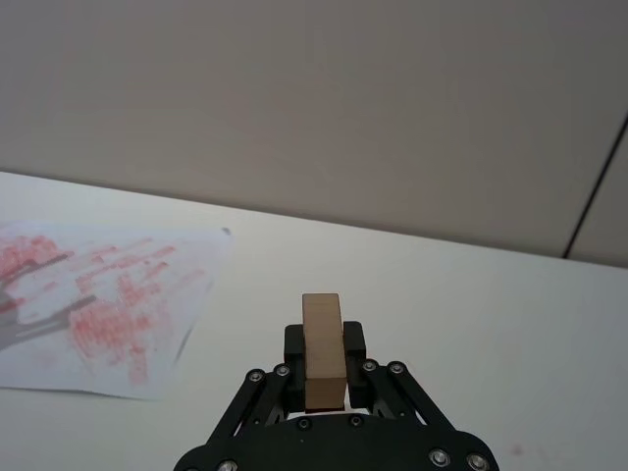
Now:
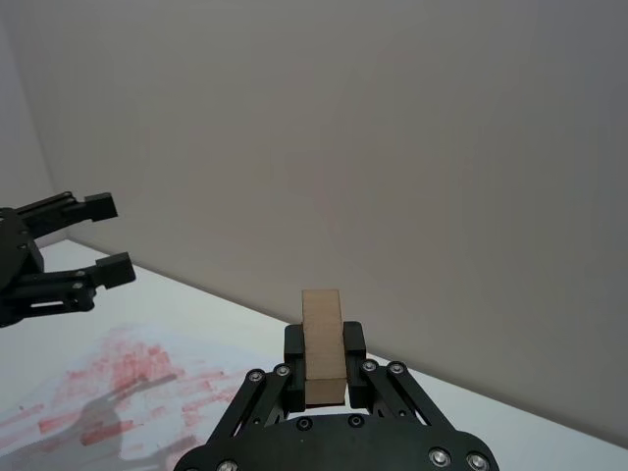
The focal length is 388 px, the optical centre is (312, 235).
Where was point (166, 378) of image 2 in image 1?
[55, 259]
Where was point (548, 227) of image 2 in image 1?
[380, 59]
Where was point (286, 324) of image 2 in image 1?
[174, 201]
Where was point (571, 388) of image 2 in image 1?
[414, 205]
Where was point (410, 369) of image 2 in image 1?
[291, 219]
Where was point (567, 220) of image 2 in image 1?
[394, 49]
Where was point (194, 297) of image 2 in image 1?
[75, 192]
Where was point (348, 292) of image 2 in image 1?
[226, 157]
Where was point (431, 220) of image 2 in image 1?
[286, 67]
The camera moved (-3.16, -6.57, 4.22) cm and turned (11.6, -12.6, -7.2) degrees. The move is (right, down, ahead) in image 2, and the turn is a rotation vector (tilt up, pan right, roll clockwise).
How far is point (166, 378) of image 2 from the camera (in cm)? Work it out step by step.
Same point in image 1: (55, 259)
Lens distortion: small
With the camera's turn undone = (55, 259) rotated by (-11.6, 12.6, 7.2) degrees = (154, 308)
Shift in y = 308 - 378 = -70 px
Pixels from centre = 308 - 235 = 73 px
Depth = (focal length * move down - pixels from centre * move ahead) / shift = (388 * (-6.57) - 73 * 4.22) / (-70) = (-2549.16 - 308.06) / (-70) = -2857.22 / (-70) = 40.8 cm
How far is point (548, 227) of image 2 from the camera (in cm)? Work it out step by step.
Same point in image 1: (380, 59)
Lens distortion: small
With the camera's turn undone = (380, 59) rotated by (-11.6, 12.6, 7.2) degrees = (482, 153)
Shift in y = 153 - 227 = -74 px
Pixels from centre = 153 - 235 = -82 px
Depth = (focal length * move down - pixels from centre * move ahead) / shift = (388 * (-6.57) - (-82) * 4.22) / (-74) = (-2549.16 - (-346.04)) / (-74) = -2203.12 / (-74) = 29.8 cm
